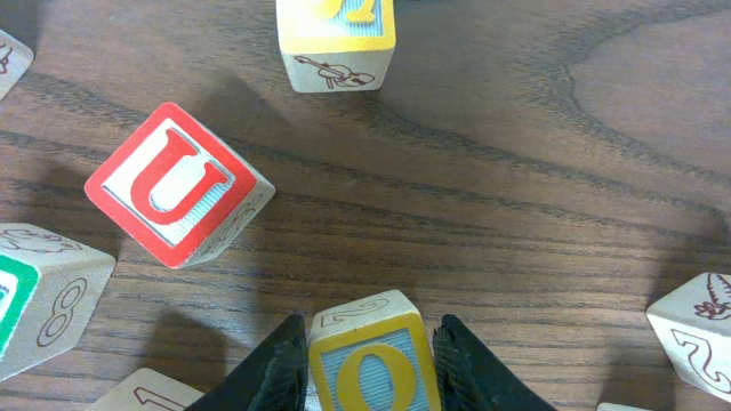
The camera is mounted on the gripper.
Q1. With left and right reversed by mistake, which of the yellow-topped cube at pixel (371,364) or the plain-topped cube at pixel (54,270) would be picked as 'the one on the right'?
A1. the plain-topped cube

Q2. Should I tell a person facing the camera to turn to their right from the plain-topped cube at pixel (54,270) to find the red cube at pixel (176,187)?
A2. no

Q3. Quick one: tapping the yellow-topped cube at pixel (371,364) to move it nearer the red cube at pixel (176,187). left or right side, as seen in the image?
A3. right

